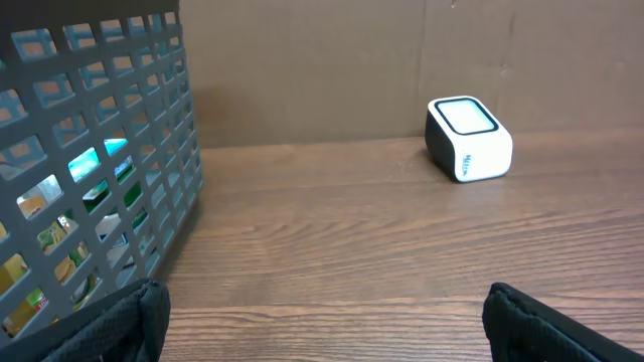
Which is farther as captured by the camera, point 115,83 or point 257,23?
point 257,23

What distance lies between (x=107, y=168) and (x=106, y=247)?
2.18 inches

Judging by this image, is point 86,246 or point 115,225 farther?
point 115,225

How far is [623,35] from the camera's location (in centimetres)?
53.1

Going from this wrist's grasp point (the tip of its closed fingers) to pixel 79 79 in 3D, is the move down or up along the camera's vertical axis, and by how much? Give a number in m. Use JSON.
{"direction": "up", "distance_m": 0.096}

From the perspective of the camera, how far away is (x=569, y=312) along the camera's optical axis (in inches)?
10.89

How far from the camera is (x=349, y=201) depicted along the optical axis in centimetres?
44.5

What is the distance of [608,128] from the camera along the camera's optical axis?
1.969 ft

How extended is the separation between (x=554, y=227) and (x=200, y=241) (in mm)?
412

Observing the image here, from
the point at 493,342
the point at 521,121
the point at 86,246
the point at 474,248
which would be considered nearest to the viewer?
the point at 493,342

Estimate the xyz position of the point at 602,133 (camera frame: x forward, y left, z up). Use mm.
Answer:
(584, -505, 88)

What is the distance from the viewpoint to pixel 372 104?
0.60 m

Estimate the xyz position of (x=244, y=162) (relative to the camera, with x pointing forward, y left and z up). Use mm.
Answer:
(571, 138, 34)

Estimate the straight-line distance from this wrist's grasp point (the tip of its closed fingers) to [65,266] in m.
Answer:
0.19

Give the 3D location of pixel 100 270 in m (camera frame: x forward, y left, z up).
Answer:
(0.220, 0.151, -0.061)

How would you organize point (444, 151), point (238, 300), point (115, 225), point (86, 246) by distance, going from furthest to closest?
1. point (444, 151)
2. point (238, 300)
3. point (115, 225)
4. point (86, 246)

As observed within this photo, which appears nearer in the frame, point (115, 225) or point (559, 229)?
point (115, 225)

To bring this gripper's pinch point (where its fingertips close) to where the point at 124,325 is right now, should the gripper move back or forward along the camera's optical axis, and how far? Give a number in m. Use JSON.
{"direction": "back", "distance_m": 0.017}

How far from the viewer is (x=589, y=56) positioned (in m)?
0.55

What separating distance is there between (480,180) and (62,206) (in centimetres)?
47.2

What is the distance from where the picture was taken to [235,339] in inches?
10.77

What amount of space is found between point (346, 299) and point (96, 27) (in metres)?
0.29

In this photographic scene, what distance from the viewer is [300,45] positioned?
0.55 m

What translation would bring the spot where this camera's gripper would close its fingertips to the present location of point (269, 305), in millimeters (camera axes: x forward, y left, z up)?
(207, 49, -81)

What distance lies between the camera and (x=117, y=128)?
239 millimetres

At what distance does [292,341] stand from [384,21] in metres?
0.49

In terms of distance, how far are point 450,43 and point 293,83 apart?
0.901ft
